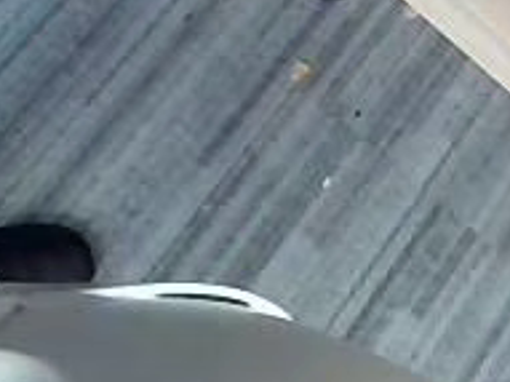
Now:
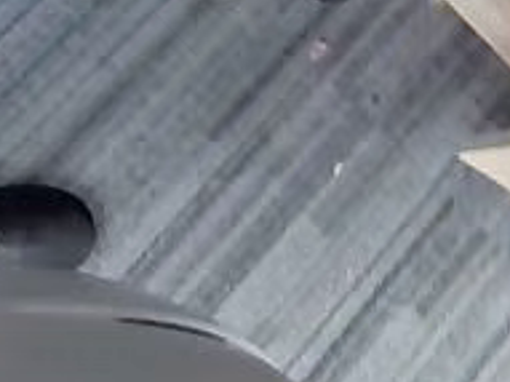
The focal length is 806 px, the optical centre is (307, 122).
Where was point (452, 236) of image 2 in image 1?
[442, 239]
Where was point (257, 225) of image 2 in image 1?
[253, 244]
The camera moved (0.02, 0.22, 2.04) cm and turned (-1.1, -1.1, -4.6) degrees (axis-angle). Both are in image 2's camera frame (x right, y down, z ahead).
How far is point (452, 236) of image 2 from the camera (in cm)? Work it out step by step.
Match in image 1: (442, 239)
Lens distortion: small
Without the rotation = (442, 239) rotated by (1.1, 1.1, 4.6) degrees = (448, 235)
Disparity in x = 448 - 452 = -4 px, too small to triangulate
Depth ~ 62.4 cm
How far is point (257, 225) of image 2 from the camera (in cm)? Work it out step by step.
Match in image 1: (253, 244)
Lens distortion: small
Without the rotation = (253, 244) rotated by (1.1, 1.1, 4.6) degrees = (260, 224)
Disparity in x = 260 - 257 = 3 px, too small to triangulate
Depth ~ 58.4 cm
